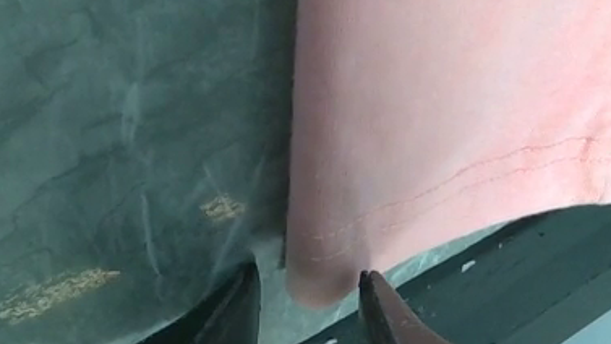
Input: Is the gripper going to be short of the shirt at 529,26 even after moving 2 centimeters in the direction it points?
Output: Yes.
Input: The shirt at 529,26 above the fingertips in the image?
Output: Yes.
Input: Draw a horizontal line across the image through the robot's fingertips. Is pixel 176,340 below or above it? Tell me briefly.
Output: Pixel 176,340 appears below the robot's fingertips in the image.
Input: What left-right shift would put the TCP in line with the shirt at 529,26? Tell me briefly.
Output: 4.8 centimeters to the right.
